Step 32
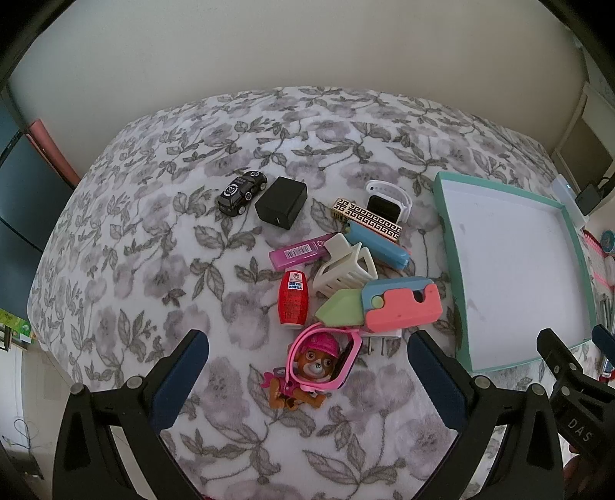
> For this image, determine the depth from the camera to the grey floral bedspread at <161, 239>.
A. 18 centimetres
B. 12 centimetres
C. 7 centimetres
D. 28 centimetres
D. 28 centimetres
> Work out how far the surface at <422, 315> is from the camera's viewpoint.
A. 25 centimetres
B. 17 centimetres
B. 17 centimetres
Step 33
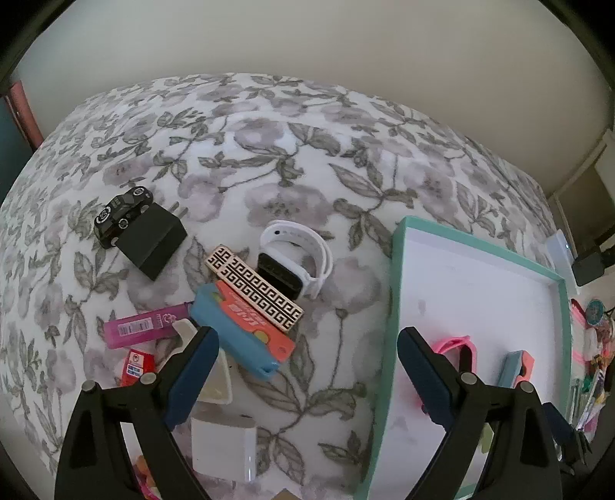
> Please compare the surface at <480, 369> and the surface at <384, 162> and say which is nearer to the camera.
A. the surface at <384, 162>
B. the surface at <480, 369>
B. the surface at <480, 369>
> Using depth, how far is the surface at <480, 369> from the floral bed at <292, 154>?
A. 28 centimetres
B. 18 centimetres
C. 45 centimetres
A. 28 centimetres
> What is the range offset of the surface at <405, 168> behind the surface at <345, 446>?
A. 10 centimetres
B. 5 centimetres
A. 10 centimetres
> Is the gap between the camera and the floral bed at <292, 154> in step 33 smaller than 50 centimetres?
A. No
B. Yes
B. Yes
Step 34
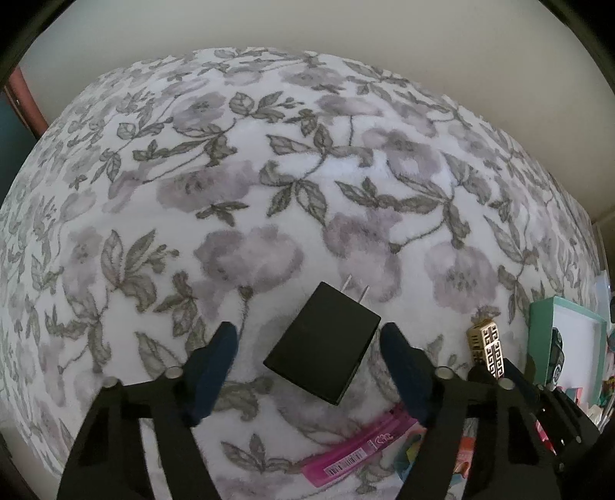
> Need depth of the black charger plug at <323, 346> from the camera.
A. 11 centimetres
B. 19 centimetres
A. 11 centimetres
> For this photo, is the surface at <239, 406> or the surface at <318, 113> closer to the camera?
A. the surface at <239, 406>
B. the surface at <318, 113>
A. the surface at <239, 406>
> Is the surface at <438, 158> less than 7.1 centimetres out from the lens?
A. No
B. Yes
A. No
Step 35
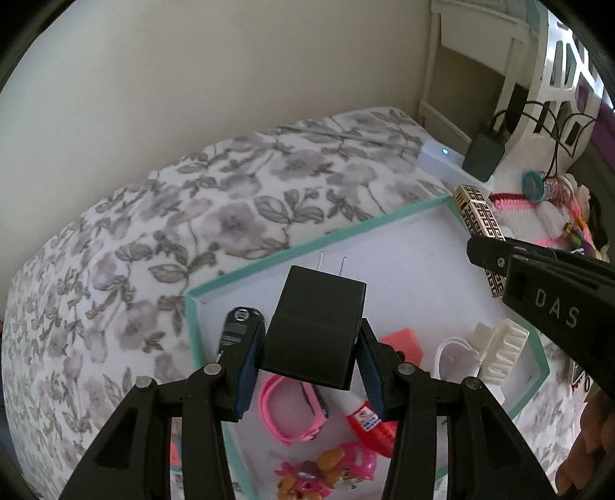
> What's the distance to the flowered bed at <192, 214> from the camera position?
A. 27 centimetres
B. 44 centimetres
A. 27 centimetres
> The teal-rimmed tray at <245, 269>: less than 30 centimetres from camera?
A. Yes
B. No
A. Yes
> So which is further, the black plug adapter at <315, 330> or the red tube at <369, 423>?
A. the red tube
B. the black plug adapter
A. the red tube
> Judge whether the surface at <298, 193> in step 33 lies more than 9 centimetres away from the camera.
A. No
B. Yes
B. Yes
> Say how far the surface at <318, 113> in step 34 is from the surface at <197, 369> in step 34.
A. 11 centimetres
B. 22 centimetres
B. 22 centimetres
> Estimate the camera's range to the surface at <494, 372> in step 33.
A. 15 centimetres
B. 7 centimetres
A. 15 centimetres
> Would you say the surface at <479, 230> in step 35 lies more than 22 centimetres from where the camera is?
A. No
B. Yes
A. No
